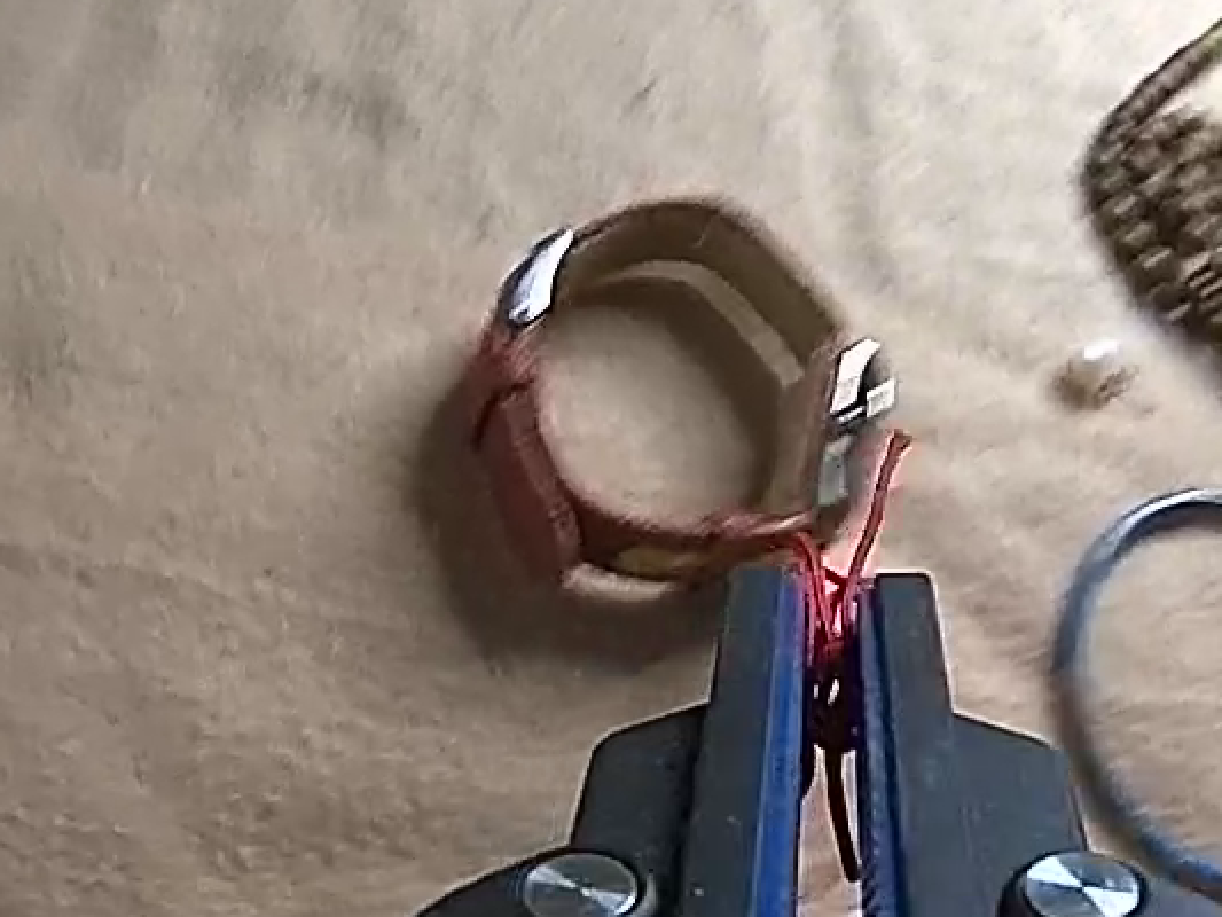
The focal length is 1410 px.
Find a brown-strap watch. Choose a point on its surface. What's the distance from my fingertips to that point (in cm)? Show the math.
Where the fingertips would meet: at (813, 618), depth ~ 13.1 cm
Brown-strap watch: at (831, 393), depth ~ 19.6 cm
Ahead = object depth - fingertip depth = 19.6 - 13.1 = 6.5 cm
Right of the fingertips ~ 0.2 cm
Down from the fingertips ~ -1.5 cm
Distance = sqrt(ahead**2 + right**2 + down**2) = sqrt(6.5**2 + 0.2**2 + (-1.5)**2) = 6.7 cm
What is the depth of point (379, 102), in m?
0.218
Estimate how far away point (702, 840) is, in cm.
8.0
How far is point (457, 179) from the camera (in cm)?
21.6
